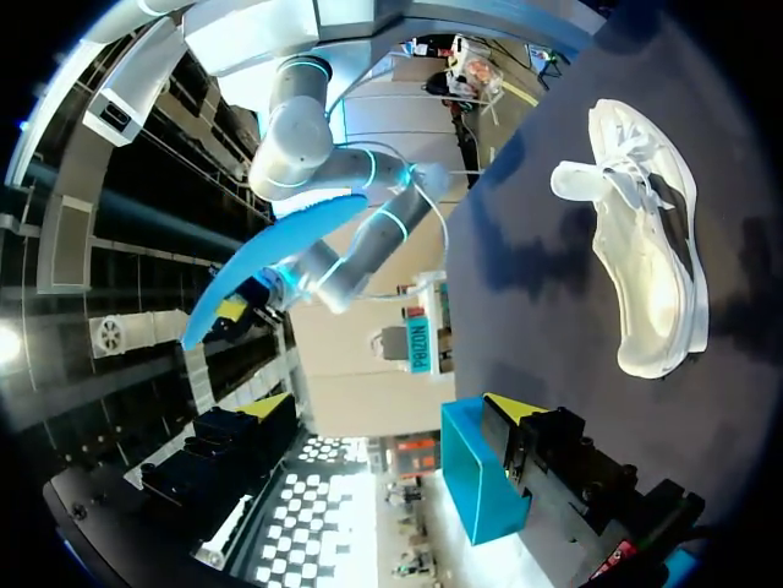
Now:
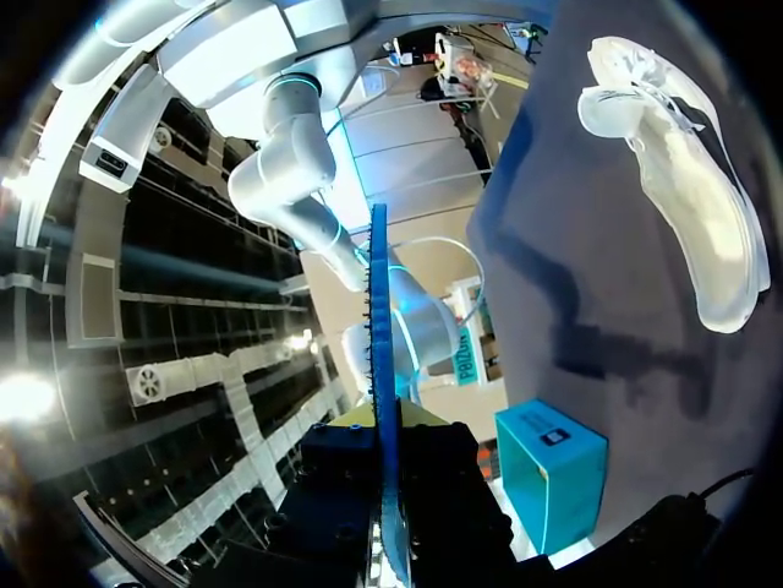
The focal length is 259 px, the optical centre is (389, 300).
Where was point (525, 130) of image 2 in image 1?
[517, 153]
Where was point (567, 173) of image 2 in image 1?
[543, 202]
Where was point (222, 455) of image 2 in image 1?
[173, 415]
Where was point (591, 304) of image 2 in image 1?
[542, 321]
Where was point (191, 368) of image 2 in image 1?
[152, 322]
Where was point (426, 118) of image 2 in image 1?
[426, 110]
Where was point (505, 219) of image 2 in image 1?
[479, 228]
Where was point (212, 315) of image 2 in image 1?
[178, 270]
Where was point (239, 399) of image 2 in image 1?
[195, 360]
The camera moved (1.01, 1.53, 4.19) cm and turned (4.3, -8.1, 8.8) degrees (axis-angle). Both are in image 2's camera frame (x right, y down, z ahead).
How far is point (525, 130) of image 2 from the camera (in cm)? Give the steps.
In image 1: (517, 153)
Lens distortion: too large to triangulate
Depth ≈ 36.7 cm
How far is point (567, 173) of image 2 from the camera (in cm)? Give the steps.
In image 1: (543, 202)
Lens distortion: too large to triangulate
Depth ≈ 30.9 cm
